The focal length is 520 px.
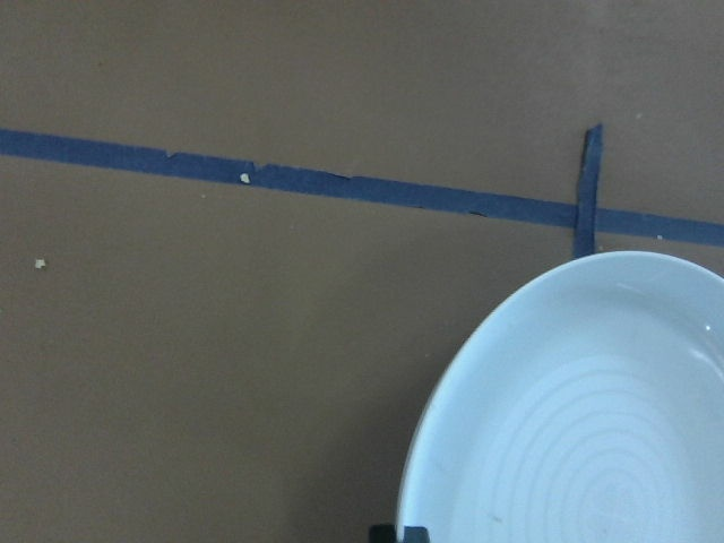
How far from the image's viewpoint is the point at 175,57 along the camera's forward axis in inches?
7.91

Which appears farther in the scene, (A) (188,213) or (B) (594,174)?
(B) (594,174)

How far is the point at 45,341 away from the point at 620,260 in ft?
0.662

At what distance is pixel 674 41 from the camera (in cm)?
23.1

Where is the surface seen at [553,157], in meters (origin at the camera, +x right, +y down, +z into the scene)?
(0.080, -0.048, 0.218)

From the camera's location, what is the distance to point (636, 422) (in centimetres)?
19.4

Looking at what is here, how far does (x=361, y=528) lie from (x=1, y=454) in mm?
129

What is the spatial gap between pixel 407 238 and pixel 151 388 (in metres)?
0.110

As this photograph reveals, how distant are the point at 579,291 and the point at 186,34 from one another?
0.574 feet

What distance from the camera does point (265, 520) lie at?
0.624 ft

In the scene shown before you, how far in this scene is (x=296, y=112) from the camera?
20.5 cm

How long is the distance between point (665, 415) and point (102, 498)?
8.15 inches

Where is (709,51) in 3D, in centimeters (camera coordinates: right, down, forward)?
(15.5, -9.9, 23.3)

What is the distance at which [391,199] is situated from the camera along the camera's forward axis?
0.207 meters

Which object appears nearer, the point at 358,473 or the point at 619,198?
the point at 358,473

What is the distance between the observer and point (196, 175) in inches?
7.78

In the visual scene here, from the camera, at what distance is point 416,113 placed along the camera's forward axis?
21.2 cm

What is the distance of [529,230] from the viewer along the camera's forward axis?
0.214 m

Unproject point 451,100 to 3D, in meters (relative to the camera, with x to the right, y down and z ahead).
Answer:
(0.037, -0.071, 0.214)

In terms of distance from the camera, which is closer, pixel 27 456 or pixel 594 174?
pixel 27 456
